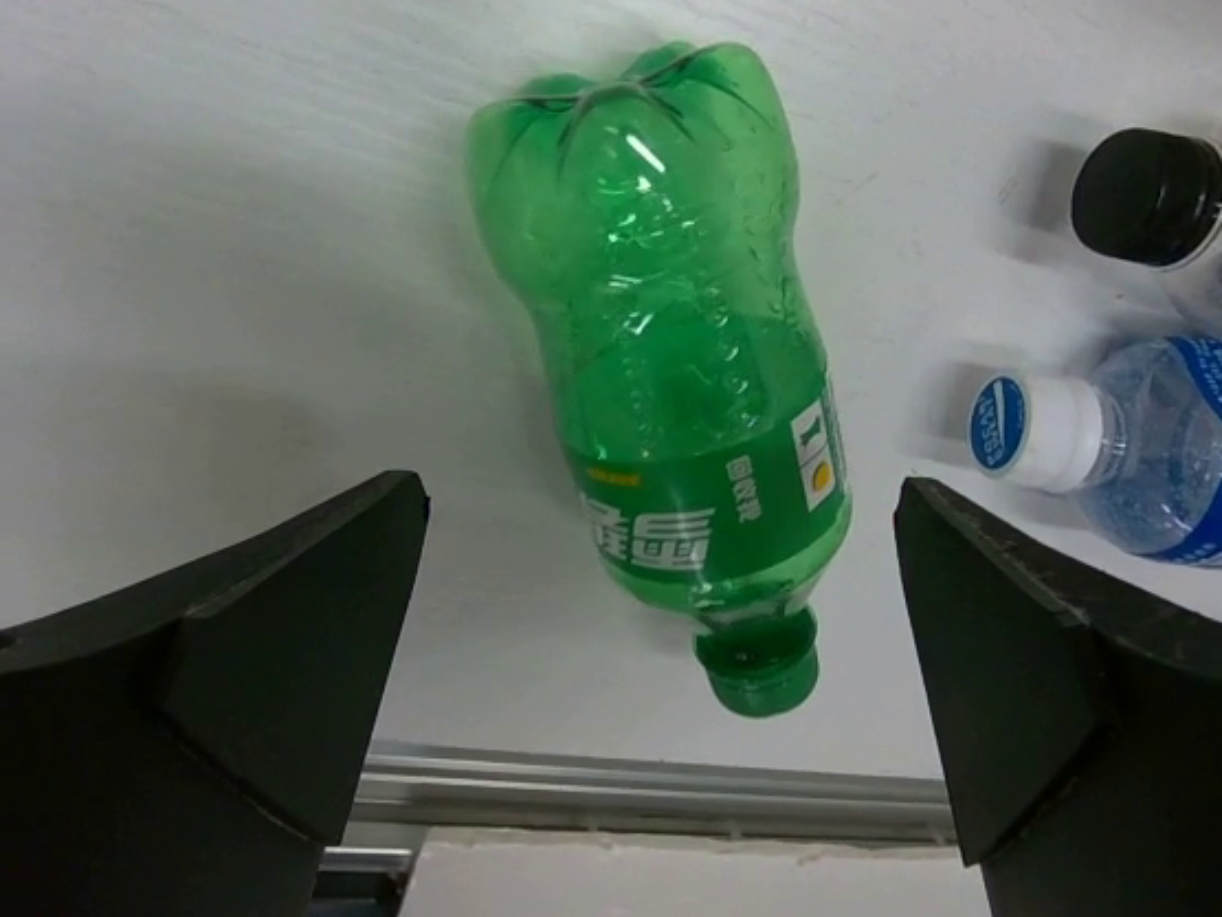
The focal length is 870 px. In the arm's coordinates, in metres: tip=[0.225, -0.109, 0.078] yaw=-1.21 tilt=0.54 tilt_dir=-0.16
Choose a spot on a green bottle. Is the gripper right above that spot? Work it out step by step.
Green bottle: at (638, 192)
Where the gripper would land: (633, 450)
Error right in the picture ≈ 0.003 m
Error up in the picture ≈ 0.048 m
Picture right, in the arm's axes = (cos(yaw), sin(yaw)) = (cos(-1.21), sin(-1.21)) = (0.353, -0.936)
Picture up, in the arm's axes = (-sin(yaw), cos(yaw)) = (0.936, 0.353)
Move = error right × picture right + error up × picture up = 0.003 × (0.353, -0.936) + 0.048 × (0.936, 0.353) = (0.046, 0.014) m
New position = tip + move = (0.225, -0.109) + (0.046, 0.014) = (0.271, -0.095) m
Distance to move = √(0.046² + 0.014²) = 0.048 m
Lined up (within 0.02 m)? 0.048 ≥ 0.02, so no
